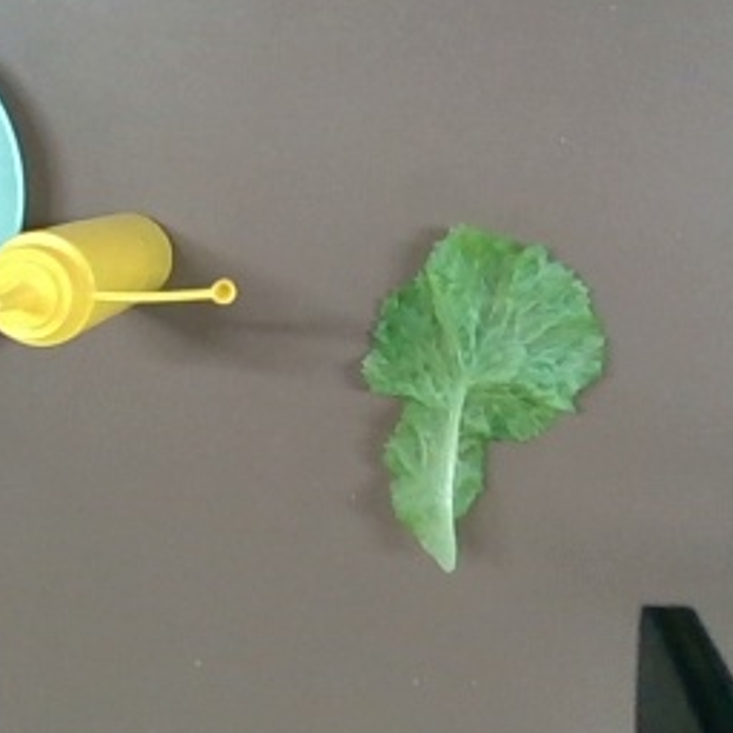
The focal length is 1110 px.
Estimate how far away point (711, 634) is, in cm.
60.5
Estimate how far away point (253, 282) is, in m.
0.597
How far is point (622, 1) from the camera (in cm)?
57.9
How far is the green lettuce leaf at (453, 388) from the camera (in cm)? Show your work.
True size ~ 14.1 cm
Endpoints: (390, 473), (552, 258)
Apparent size = sqrt((552 - 390)**2 + (473 - 258)**2) = 269 px
Distance = focal length * true size / apparent size = 1110 * 14.1 / 269 = 58.2 cm
